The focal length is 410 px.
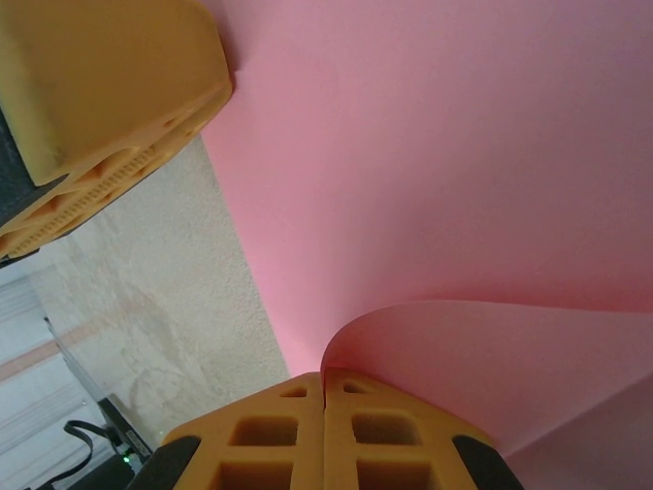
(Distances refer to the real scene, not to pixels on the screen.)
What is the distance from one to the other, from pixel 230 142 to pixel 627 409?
0.086m

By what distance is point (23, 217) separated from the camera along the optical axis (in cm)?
6.1

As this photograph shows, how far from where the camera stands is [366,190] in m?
0.070

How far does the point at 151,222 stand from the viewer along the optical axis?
0.480 feet

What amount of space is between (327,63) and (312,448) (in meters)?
0.060

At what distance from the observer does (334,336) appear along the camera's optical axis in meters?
0.090

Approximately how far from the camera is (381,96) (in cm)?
6.1

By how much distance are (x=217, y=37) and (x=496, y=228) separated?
6.0 cm

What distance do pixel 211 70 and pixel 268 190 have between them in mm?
27

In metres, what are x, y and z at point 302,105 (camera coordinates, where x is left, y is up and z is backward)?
(0.004, 0.025, -0.073)

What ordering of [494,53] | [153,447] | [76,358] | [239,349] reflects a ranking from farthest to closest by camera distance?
[76,358] → [153,447] → [239,349] → [494,53]

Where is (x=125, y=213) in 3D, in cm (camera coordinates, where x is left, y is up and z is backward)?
(8.1, 1.3, -16.2)

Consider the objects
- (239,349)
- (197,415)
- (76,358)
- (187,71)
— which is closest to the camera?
(187,71)

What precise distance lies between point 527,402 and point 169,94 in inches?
3.00

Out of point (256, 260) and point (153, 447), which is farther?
point (153, 447)

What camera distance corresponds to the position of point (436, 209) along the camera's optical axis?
0.062 metres

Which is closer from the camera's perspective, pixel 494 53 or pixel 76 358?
pixel 494 53

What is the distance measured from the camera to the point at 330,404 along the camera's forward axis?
0.073 metres

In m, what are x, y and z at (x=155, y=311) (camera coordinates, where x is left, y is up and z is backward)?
(0.079, -0.031, -0.188)

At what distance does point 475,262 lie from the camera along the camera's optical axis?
62mm

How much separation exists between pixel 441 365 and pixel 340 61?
54 millimetres

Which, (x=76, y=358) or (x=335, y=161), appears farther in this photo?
(x=76, y=358)

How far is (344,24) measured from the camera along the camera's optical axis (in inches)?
2.39
